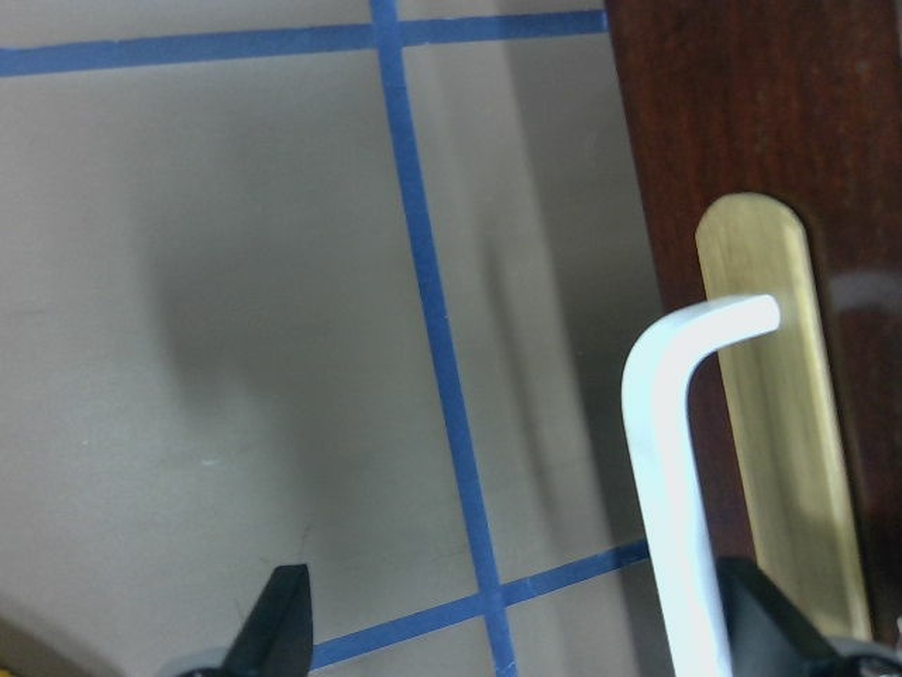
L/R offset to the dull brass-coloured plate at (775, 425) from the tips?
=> 2.4 in to the right
